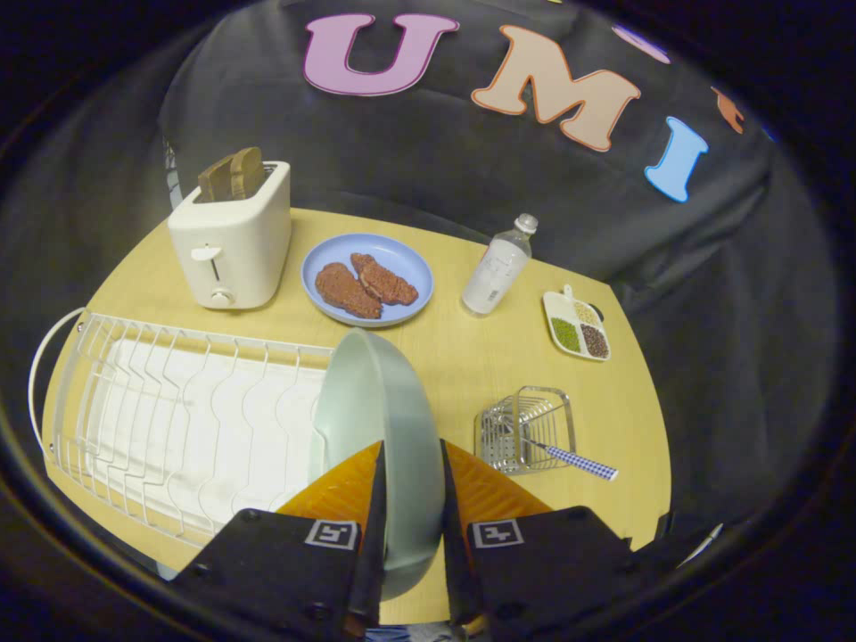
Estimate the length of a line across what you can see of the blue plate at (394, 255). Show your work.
Real size ≈ 20.5 cm
Edges: (302, 280), (433, 280)
Size in the image = 433 − 302 = 131 px
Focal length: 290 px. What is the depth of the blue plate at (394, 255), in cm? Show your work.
Depth = focal length × real size / size in the image = 290 × 20.5 / 131 = 45.4 cm
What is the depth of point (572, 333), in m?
0.493
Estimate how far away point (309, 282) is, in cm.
41.1
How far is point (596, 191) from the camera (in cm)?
53.3
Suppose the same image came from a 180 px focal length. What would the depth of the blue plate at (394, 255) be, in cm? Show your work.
Depth = focal length × real size / size in the image = 180 × 20.5 / 131 = 28.2 cm
